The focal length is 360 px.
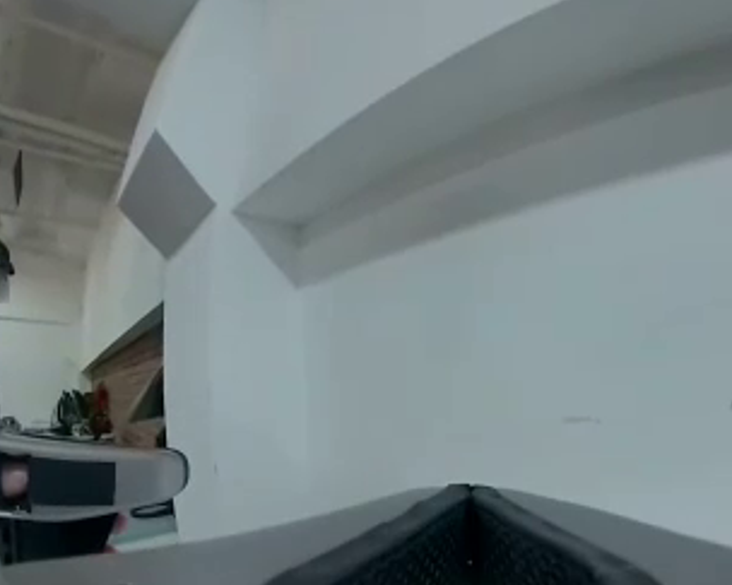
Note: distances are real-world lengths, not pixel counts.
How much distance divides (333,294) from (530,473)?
48.5 cm

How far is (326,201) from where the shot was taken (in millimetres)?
759

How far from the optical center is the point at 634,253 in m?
0.338

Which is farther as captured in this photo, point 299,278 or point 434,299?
point 299,278

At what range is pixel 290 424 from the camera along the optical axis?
2.462 feet

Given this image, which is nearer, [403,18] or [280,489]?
[403,18]

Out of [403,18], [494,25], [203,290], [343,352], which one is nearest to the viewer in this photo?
[494,25]

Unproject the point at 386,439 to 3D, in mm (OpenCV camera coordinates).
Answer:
(26, 246, 592)

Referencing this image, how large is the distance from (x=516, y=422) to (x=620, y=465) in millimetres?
143

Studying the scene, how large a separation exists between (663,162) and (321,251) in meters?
0.638

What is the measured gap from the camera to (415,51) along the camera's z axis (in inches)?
17.04

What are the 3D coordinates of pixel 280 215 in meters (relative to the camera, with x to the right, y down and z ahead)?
(-0.188, -0.166, 0.814)

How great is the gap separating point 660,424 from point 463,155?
0.474 meters

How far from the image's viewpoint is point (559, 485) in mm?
370

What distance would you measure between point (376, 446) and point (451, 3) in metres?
0.681

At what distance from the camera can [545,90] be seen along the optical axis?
1.376 ft

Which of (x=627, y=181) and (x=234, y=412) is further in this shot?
(x=234, y=412)

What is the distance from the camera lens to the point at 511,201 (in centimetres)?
46.8

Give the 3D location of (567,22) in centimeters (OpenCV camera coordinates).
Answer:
(20.1, -30.8, 31.0)

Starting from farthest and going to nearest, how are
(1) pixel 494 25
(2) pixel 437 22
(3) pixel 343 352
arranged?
(3) pixel 343 352 → (2) pixel 437 22 → (1) pixel 494 25

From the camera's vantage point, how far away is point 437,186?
0.573 meters

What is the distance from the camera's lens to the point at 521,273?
0.445m

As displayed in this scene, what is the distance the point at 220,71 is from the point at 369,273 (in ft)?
2.058
